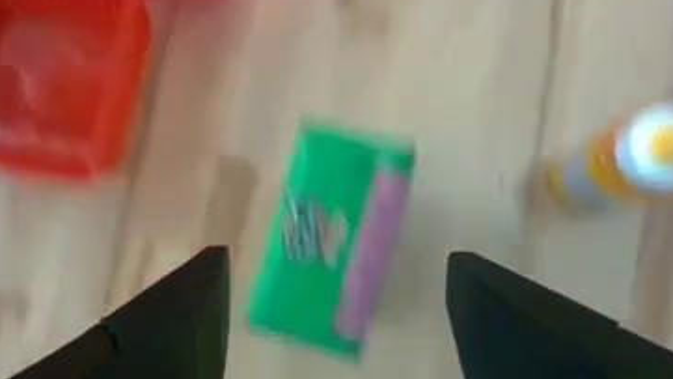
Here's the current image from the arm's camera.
L/R of the yellow squeeze bottle w.r.t. gripper:
Right
the yellow squeeze bottle approach-axis distance ahead of gripper:
107 millimetres
